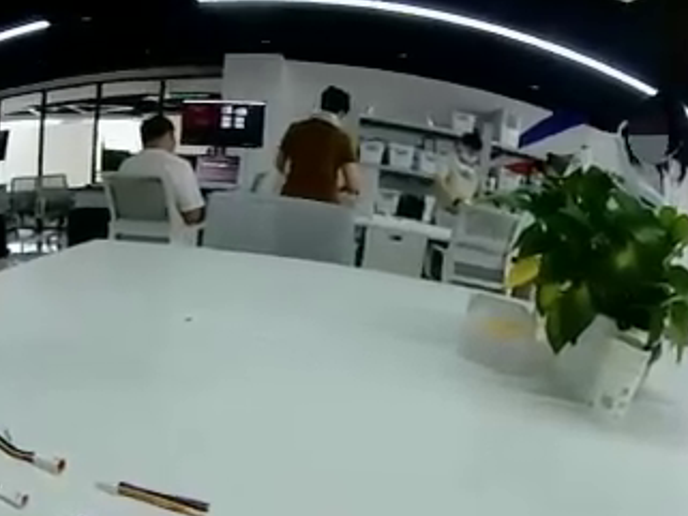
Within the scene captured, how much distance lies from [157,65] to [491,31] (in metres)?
4.145

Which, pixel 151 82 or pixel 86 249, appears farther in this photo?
pixel 151 82

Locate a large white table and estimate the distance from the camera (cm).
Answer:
(384, 446), 38.9 cm

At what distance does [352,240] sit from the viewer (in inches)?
55.15

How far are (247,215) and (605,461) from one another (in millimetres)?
1181

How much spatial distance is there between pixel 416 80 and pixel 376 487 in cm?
597.6

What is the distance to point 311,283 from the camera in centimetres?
96.5

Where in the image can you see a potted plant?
(614, 268)

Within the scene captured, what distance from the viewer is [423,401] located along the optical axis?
1.626 ft

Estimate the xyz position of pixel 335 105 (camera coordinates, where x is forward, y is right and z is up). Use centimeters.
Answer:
(273.9, -1.0, 95.4)

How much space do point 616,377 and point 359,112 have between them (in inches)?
218.53

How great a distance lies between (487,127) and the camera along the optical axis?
5.497 metres

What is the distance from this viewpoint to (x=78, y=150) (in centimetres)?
528.2

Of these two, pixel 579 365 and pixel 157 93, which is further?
pixel 157 93

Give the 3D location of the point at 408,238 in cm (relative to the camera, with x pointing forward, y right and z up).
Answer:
(306.2, 43.6, 14.0)

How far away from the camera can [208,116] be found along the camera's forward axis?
3306mm

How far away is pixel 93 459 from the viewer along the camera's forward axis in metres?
0.283

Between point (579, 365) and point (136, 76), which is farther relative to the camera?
point (136, 76)

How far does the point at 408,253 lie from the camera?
120.79 inches
